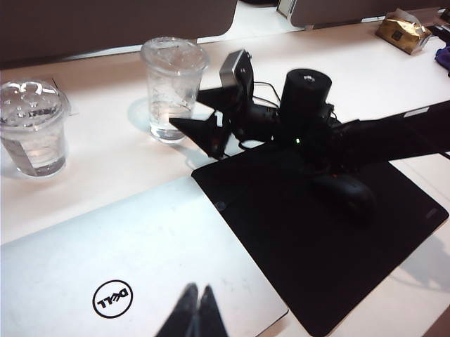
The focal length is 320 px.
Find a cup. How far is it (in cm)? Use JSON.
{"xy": [35, 109], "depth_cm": 37.8}
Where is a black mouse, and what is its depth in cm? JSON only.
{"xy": [341, 189], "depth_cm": 50.6}
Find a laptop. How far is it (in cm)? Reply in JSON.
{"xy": [108, 272], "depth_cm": 35.9}
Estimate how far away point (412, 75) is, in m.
0.913
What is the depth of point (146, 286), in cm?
35.7
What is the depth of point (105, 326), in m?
0.323
